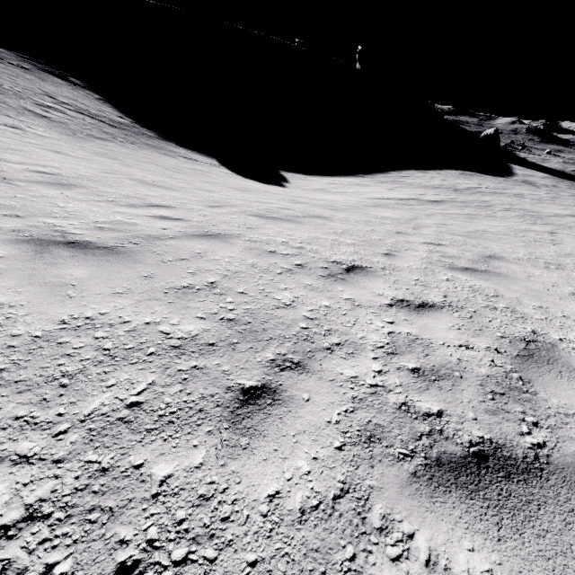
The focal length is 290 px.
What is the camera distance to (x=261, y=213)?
6973 millimetres

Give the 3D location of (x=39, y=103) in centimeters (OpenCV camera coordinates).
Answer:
(-1619, -1197, 1873)

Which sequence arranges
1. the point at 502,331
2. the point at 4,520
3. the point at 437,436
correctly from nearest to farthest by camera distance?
the point at 4,520
the point at 437,436
the point at 502,331

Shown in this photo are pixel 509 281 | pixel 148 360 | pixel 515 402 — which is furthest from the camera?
pixel 509 281

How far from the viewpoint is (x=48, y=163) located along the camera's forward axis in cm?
774

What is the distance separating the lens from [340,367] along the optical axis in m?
2.18

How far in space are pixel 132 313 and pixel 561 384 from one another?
355cm

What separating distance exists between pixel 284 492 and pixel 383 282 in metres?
3.05

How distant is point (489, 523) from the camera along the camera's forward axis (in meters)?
1.33

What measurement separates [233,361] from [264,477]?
0.81m

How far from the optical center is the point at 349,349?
2396mm

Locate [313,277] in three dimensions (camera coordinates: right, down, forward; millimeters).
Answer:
(322, -130, 3617)

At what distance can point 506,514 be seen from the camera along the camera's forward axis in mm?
1380

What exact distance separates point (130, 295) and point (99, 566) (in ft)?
6.26

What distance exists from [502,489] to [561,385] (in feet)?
4.75

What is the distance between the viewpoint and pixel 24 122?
45.1ft

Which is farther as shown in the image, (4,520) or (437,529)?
(437,529)

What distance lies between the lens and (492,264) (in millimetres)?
5516

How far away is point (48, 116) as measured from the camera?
16.9 m

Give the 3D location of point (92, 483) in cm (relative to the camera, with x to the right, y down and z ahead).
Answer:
(-84, 84, 123)

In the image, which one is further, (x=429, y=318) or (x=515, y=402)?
(x=429, y=318)

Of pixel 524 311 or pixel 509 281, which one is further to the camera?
pixel 509 281

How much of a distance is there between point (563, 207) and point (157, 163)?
25.5m
